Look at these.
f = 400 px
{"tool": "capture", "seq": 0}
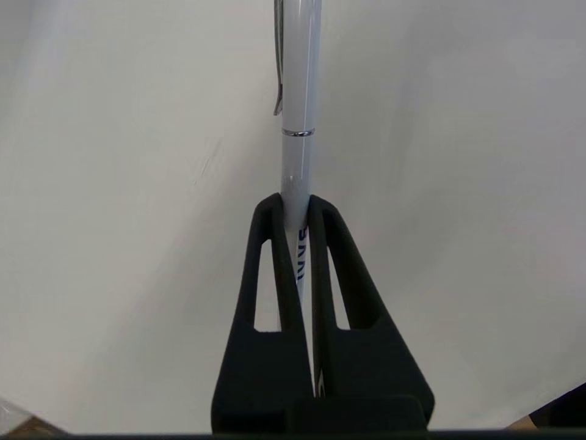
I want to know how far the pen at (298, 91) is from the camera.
10.6 centimetres.
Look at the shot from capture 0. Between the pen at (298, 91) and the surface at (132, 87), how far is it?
11.4 centimetres.
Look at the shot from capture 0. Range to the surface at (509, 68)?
17.2 centimetres.
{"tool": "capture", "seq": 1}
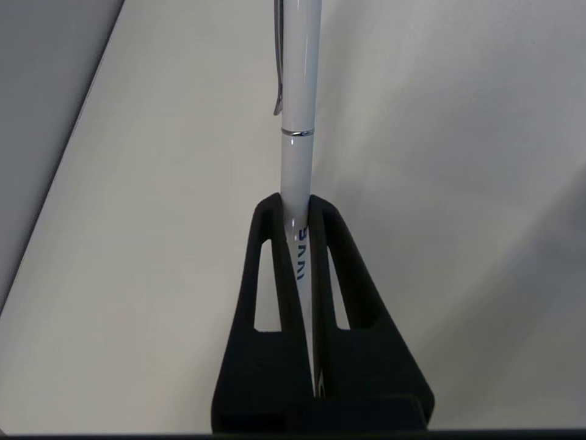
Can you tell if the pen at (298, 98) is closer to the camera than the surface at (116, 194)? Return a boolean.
True
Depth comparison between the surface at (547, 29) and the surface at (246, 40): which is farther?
The surface at (246, 40).
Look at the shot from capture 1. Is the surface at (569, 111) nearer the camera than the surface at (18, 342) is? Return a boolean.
True
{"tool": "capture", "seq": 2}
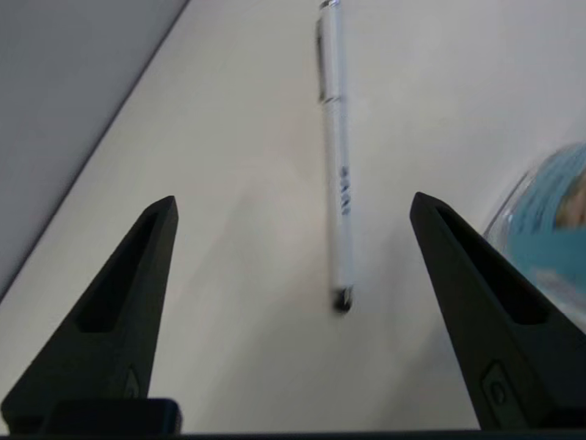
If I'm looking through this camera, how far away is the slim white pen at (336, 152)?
18.9 centimetres.
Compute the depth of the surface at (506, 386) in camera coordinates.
7.7 centimetres.
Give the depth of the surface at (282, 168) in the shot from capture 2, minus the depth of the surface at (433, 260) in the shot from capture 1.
4.0 centimetres.
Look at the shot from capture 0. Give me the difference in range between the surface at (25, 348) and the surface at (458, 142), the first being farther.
7.8 centimetres.
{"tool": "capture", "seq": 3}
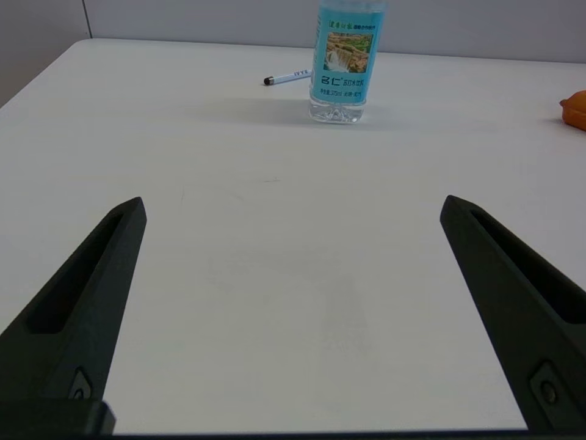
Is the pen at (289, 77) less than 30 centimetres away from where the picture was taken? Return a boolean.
False
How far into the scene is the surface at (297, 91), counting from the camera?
46.8 centimetres.
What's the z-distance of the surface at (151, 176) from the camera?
31.3 centimetres.
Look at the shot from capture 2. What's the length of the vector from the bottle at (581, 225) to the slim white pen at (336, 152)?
10.0 centimetres.
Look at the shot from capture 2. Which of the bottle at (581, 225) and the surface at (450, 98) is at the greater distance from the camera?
The surface at (450, 98).
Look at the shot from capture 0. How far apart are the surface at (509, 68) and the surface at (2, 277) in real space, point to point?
30.3 centimetres.
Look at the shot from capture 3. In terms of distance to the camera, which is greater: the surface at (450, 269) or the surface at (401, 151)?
The surface at (401, 151).
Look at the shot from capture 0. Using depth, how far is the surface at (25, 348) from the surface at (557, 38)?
35.3 centimetres.
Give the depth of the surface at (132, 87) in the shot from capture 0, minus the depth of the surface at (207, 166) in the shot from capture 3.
-14.8 centimetres.
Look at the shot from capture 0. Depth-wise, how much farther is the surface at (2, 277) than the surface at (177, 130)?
4.7 centimetres.
